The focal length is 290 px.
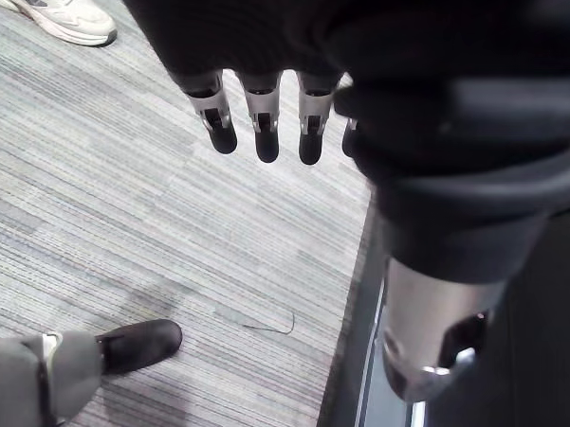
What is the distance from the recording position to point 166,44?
86 mm

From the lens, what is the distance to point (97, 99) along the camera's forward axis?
26.36 inches

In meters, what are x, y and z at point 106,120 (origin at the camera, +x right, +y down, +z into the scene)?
(-0.383, -0.200, 0.654)

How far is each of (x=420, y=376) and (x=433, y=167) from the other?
0.078 meters

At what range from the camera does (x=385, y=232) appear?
83 millimetres

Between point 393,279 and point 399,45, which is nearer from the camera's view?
point 399,45

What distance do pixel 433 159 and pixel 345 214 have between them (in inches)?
28.58

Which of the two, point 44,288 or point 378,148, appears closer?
point 378,148

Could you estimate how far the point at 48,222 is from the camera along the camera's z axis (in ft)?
1.729

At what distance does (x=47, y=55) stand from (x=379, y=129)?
879mm

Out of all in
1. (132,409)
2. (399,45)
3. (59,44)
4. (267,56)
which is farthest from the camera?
(59,44)

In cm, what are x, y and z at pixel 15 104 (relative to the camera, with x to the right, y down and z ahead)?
(-52.7, -21.3, 59.9)

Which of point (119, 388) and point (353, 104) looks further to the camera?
point (119, 388)

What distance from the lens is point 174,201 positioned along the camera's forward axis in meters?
0.624

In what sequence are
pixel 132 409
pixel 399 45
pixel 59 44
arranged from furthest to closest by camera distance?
pixel 59 44 > pixel 132 409 > pixel 399 45

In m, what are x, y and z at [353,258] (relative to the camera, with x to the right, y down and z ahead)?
(0.175, 0.115, 0.719)

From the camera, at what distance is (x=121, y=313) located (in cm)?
50.1

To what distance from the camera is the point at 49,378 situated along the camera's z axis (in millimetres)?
293

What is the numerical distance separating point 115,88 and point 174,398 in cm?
66.5

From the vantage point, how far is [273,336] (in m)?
0.567

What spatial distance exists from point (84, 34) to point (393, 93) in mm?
907

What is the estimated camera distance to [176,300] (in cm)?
53.8

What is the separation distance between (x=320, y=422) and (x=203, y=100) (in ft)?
1.966
